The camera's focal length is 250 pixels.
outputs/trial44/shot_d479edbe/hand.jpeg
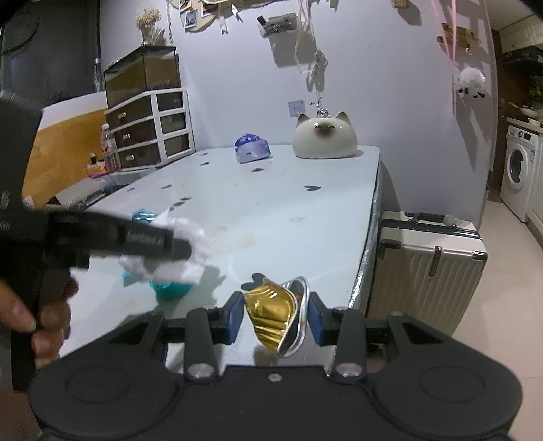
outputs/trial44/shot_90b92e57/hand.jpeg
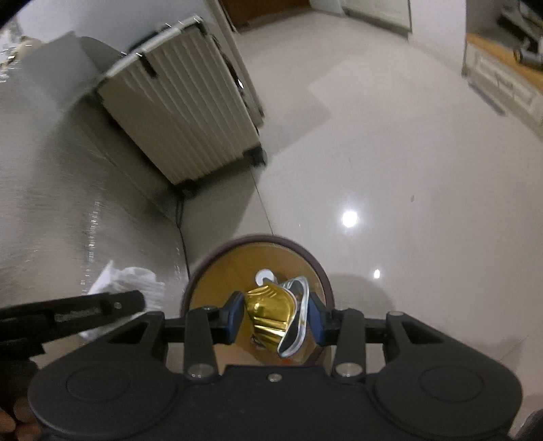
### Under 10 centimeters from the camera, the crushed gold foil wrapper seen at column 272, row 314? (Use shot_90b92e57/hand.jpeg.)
no

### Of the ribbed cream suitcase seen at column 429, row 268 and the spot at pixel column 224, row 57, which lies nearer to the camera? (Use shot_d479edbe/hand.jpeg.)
the ribbed cream suitcase seen at column 429, row 268

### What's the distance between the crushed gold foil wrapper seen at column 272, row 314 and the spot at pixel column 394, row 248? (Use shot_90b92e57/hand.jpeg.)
~54.8 centimeters

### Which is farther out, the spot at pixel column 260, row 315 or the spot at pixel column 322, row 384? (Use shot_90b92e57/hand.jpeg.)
the spot at pixel column 260, row 315

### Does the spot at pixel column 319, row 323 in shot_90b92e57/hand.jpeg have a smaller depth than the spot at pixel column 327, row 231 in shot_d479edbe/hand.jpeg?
yes

